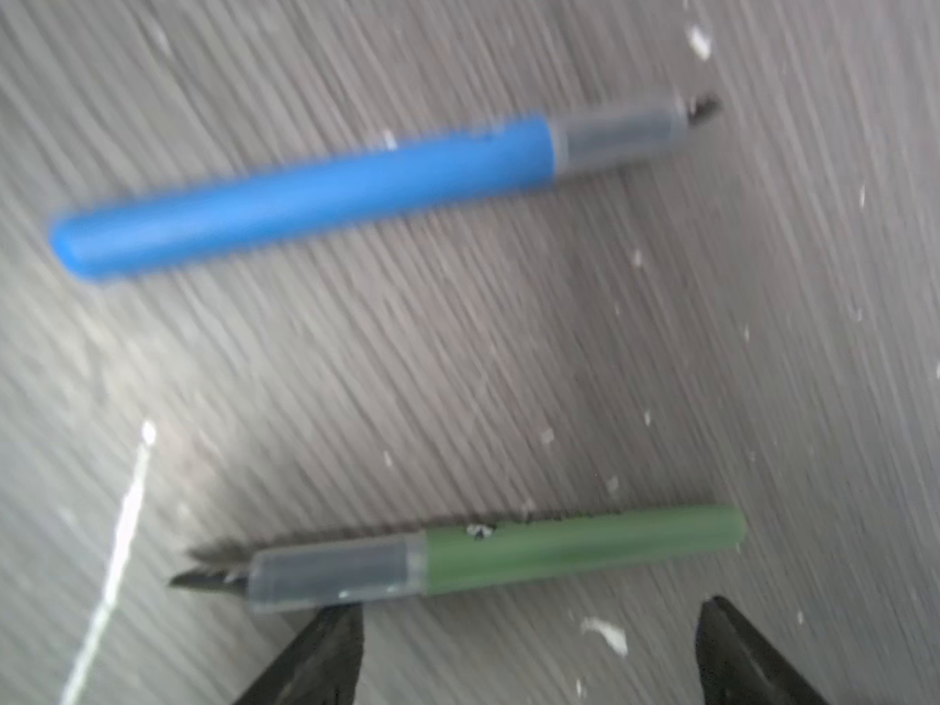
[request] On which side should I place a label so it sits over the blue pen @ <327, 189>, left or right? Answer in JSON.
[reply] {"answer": "left"}
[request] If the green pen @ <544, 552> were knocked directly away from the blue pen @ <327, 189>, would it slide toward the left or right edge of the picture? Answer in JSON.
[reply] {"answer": "right"}
